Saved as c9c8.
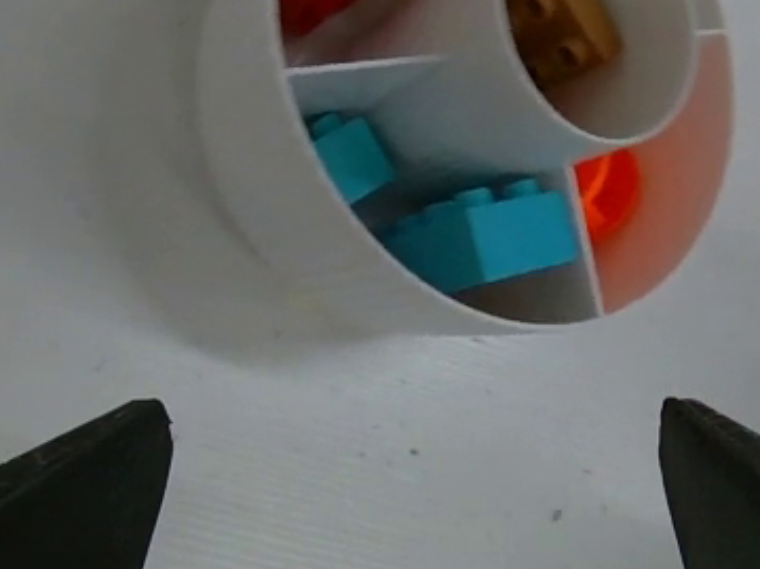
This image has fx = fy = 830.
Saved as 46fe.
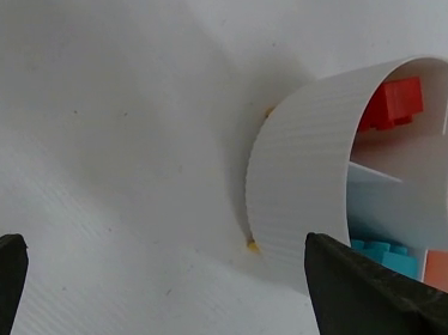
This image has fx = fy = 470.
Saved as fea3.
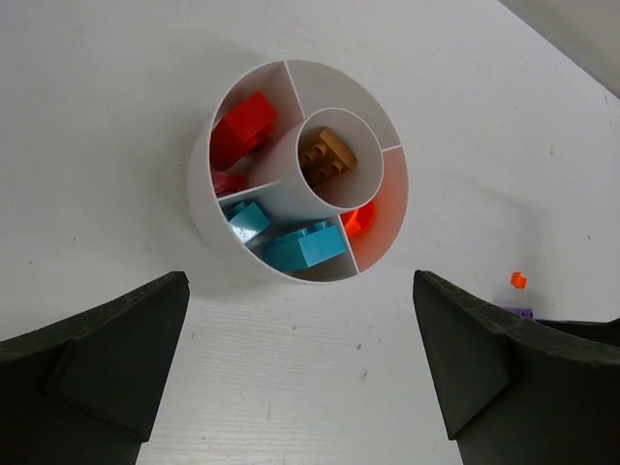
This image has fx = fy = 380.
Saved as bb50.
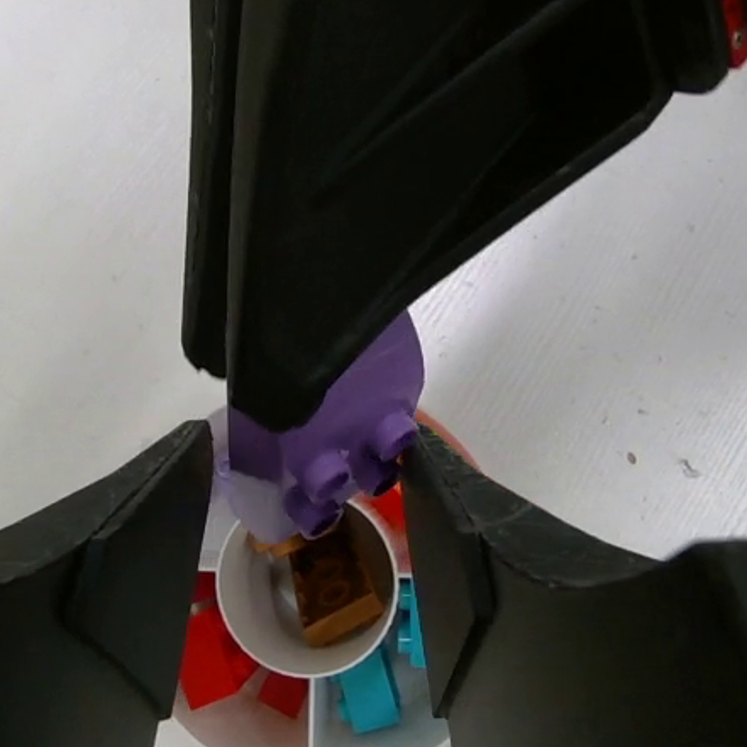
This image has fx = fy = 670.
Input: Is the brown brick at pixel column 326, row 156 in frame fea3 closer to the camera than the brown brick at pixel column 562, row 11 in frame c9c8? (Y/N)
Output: N
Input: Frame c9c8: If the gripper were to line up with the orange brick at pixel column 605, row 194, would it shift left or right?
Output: Right
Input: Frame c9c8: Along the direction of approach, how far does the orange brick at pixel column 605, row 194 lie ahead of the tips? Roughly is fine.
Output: ~0.12 metres
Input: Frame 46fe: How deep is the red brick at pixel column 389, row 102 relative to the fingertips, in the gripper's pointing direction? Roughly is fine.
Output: ~0.10 metres
